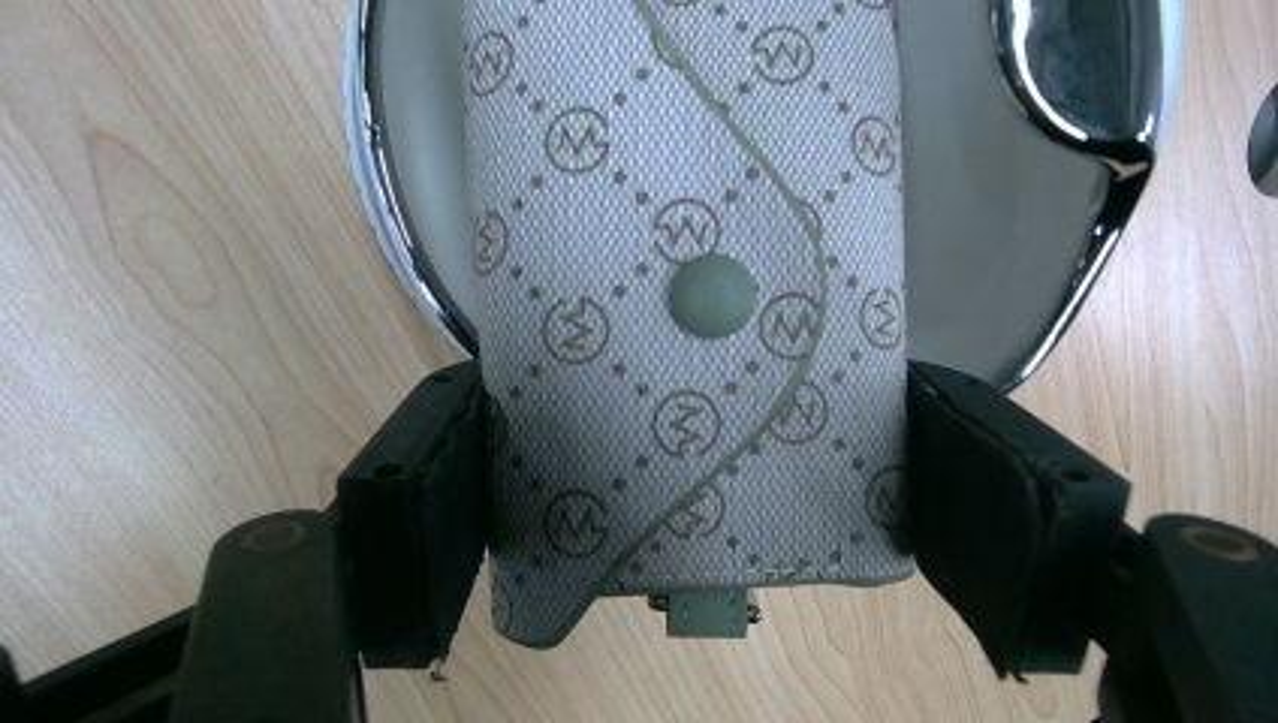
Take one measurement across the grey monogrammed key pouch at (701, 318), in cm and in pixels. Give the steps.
Real size: about 5.2 cm
Endpoints: (481, 324), (902, 313)
Size in the image = sqrt((902 - 481)^2 + (324 - 313)^2) = 421 px
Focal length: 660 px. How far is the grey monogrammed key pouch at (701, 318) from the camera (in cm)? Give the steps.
Depth = focal length * real size / size in the image = 660 * 5.2 / 421 = 8.2 cm
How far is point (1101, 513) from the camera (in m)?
0.06
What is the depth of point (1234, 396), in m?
0.29
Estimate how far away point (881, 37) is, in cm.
8.0
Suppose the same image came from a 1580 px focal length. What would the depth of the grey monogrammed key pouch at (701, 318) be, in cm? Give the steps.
Depth = focal length * real size / size in the image = 1580 * 5.2 / 421 = 19.5 cm
